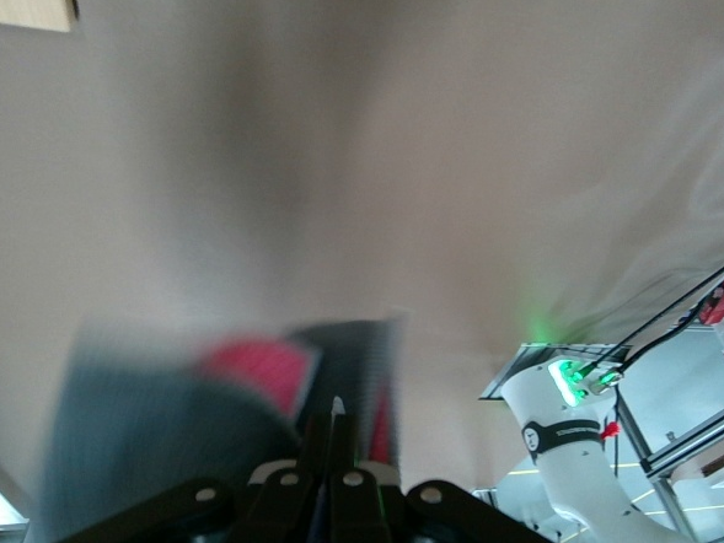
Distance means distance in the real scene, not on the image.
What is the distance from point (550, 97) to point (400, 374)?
514 millimetres

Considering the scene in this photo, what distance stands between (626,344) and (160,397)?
2.762ft

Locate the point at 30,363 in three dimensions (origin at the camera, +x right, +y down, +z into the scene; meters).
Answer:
(-0.474, 0.131, 0.679)

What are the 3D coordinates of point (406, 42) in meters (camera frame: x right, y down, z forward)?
(0.038, -0.197, 0.405)

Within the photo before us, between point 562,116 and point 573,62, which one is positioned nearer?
point 573,62

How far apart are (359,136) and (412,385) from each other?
51.8cm

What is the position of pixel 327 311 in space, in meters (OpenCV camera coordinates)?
(-0.048, 0.056, 0.667)

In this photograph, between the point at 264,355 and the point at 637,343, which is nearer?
the point at 264,355

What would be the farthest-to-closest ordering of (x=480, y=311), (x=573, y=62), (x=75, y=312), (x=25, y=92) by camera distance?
1. (x=480, y=311)
2. (x=75, y=312)
3. (x=573, y=62)
4. (x=25, y=92)

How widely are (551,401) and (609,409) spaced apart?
0.352 feet

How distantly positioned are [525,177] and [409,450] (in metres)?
0.749

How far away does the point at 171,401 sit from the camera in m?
0.179

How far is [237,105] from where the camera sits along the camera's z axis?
430mm

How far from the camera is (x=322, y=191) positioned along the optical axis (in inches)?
20.14

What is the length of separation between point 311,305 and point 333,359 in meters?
0.462

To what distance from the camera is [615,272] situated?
0.676 m

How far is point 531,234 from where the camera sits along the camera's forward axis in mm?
597

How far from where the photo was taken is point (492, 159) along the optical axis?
1.661 feet

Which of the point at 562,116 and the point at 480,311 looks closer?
the point at 562,116

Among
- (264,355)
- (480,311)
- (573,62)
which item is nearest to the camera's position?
(264,355)

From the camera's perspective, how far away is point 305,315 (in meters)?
0.666

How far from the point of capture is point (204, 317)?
25.43 inches

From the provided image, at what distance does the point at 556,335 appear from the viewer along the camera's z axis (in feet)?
2.580
